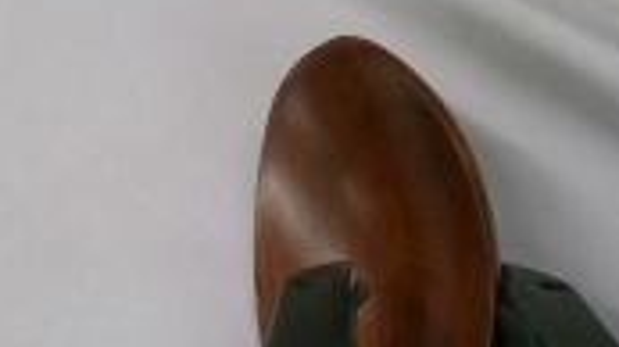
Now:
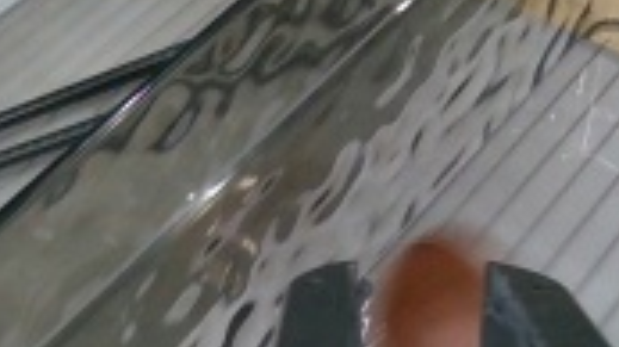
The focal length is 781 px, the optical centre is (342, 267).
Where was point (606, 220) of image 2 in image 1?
out of view
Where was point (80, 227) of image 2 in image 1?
out of view
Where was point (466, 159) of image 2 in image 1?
out of view
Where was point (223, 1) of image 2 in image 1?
out of view
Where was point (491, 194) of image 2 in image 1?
out of view
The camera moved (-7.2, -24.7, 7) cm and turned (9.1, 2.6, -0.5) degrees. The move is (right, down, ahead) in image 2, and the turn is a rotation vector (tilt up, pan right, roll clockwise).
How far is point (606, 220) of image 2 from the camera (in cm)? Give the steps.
Match in image 1: out of view, so can't triangulate
Depth by eye ≈ 21.5 cm
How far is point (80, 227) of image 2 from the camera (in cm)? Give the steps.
Match in image 1: out of view, so can't triangulate
Depth by eye ≈ 15.2 cm
